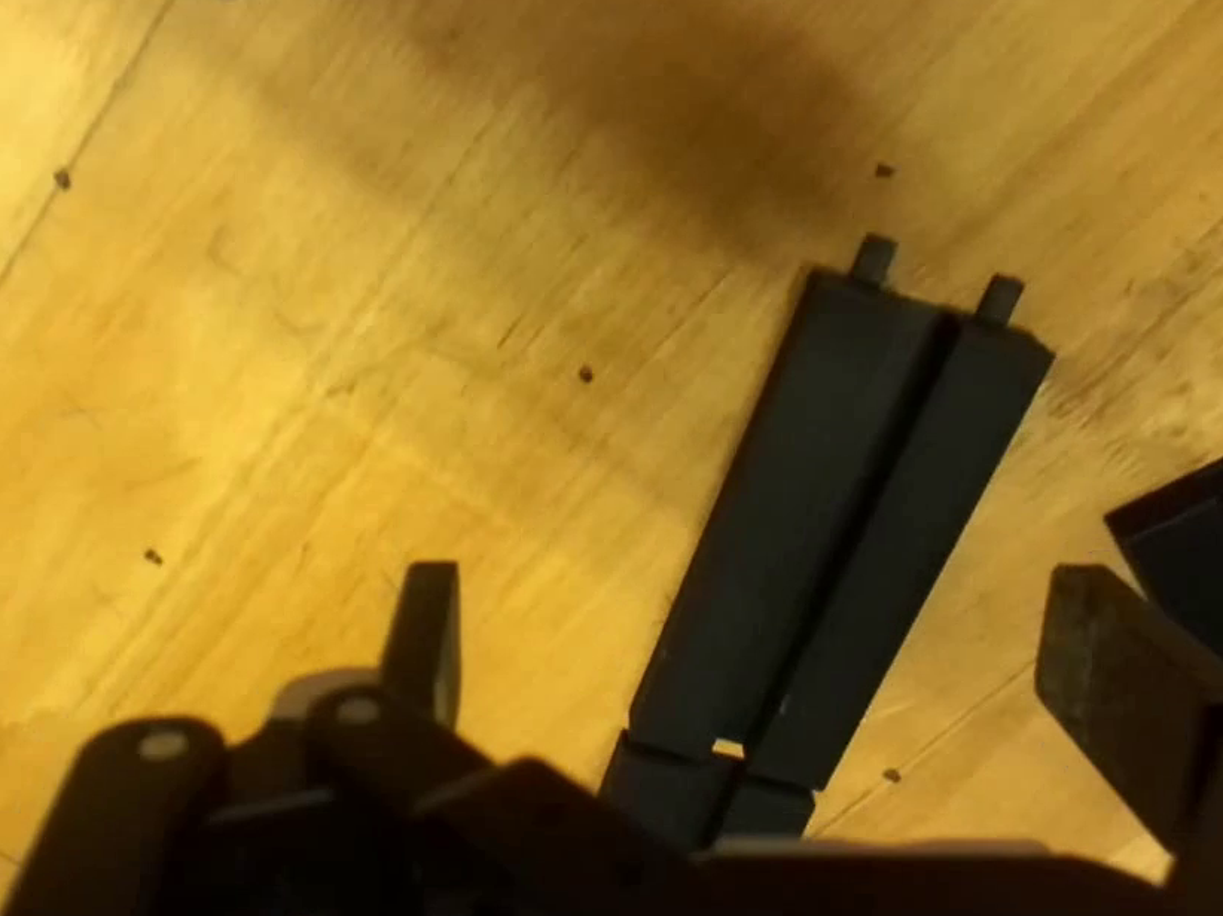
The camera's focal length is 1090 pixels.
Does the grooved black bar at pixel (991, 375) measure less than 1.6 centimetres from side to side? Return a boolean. False
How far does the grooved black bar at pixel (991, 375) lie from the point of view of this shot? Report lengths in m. 0.285 metres.
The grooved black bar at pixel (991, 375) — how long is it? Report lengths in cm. 15.2 centimetres.
